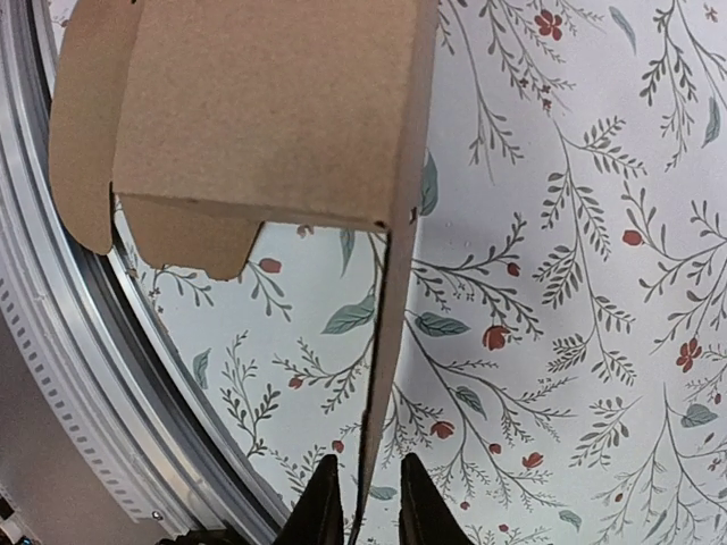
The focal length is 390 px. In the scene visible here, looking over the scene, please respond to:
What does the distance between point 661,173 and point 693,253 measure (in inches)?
1.76

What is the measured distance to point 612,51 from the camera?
0.424 ft

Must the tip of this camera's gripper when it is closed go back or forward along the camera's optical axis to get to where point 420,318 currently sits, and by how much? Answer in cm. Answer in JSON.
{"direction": "forward", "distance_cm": 7.8}

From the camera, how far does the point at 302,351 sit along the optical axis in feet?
0.603

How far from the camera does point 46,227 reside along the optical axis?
194 mm

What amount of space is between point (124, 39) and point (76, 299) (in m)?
0.161

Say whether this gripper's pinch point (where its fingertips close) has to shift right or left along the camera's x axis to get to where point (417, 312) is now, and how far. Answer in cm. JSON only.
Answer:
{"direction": "right", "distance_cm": 2.2}

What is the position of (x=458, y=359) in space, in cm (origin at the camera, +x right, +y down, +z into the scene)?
(4.3, 4.1, 17.3)

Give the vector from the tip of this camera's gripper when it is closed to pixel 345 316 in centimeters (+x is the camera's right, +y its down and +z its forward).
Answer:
(-1.0, -3.2, 8.3)

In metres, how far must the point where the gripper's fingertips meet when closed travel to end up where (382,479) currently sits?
0.123

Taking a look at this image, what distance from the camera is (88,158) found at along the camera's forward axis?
0.175m

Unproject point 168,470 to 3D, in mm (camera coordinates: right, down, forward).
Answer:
(-138, 141, 224)

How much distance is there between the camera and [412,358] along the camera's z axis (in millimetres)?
176

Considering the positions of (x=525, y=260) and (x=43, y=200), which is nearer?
(x=525, y=260)

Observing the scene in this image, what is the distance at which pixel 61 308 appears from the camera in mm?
206

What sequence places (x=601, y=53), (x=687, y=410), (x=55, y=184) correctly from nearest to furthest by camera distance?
1. (x=601, y=53)
2. (x=687, y=410)
3. (x=55, y=184)

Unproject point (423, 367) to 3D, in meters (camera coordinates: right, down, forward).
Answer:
(0.027, 0.045, 0.177)

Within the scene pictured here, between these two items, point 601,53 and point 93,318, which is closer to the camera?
point 601,53

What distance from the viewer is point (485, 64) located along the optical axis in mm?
141

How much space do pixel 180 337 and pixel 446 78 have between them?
0.605 ft

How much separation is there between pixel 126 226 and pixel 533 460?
256mm

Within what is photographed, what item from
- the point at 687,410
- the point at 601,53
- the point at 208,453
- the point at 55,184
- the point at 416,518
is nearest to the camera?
the point at 416,518

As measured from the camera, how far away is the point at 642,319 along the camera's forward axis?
15.5 cm

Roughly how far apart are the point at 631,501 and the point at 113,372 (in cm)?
34.9

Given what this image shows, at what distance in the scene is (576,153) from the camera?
0.144 m

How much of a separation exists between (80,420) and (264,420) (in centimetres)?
17.2

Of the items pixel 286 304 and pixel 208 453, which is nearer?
pixel 286 304
